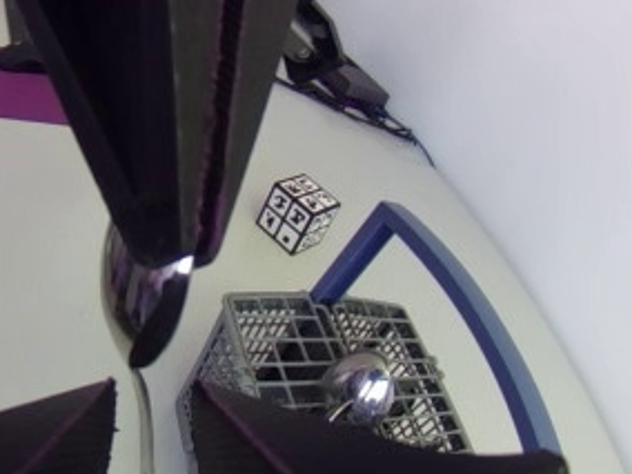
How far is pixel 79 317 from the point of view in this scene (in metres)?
0.373

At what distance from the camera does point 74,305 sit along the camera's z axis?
0.381m

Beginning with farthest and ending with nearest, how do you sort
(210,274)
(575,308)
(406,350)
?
1. (575,308)
2. (210,274)
3. (406,350)

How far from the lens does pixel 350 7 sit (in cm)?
132.8

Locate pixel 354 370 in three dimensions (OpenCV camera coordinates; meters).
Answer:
(0.023, 0.069, 0.263)

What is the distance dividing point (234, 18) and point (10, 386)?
32.3 cm

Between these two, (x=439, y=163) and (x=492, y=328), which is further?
(x=439, y=163)

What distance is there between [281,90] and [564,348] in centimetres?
70.7

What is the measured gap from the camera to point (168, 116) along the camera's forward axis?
7.0cm

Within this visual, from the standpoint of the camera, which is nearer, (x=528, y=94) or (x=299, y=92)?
(x=528, y=94)

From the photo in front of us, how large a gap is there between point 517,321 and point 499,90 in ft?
1.431

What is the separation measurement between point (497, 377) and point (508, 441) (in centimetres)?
37.4

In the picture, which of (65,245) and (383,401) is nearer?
(383,401)

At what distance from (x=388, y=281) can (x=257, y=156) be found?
0.259m

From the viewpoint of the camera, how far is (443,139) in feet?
3.358

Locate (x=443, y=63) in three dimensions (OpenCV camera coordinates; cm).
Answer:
(29.3, -36.3, 102.6)

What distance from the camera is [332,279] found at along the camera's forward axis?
1.048 ft

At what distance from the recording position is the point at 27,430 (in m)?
0.055

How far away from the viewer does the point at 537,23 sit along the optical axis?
81.8cm

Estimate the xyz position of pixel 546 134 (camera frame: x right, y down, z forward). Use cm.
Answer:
(41.4, -17.4, 81.1)

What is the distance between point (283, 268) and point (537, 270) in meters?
0.494

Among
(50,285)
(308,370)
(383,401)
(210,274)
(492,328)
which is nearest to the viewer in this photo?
(492,328)

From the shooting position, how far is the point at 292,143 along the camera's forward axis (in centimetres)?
80.5
